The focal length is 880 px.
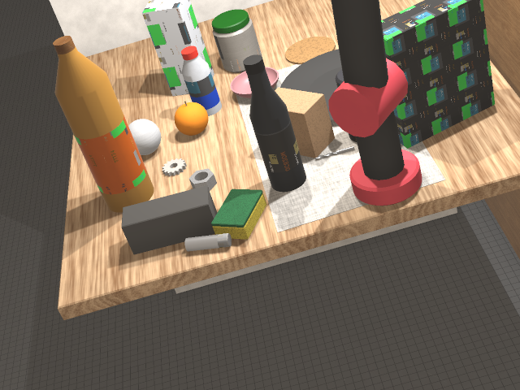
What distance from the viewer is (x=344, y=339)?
2.195 meters

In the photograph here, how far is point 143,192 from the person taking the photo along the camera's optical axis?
1499mm

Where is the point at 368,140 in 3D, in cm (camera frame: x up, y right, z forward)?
(8.1, 15.9, 128.9)

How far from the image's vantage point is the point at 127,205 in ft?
4.905

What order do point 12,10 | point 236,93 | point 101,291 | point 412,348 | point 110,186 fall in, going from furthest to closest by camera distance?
point 12,10 → point 412,348 → point 236,93 → point 110,186 → point 101,291

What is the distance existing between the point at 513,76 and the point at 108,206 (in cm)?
88.9

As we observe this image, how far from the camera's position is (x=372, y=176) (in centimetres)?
133.4

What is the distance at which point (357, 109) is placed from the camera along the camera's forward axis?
1242 millimetres

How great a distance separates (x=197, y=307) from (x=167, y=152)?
0.896 metres

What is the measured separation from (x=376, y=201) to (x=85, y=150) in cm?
48.1

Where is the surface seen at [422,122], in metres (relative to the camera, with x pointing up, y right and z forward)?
(0.118, 0.263, 1.422)

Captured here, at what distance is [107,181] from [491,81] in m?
0.656

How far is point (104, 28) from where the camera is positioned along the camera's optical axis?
2016 mm

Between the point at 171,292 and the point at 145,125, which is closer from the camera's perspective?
the point at 145,125

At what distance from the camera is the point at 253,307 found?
7.780ft

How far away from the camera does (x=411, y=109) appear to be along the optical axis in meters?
1.401

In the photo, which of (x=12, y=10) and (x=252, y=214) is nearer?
(x=252, y=214)
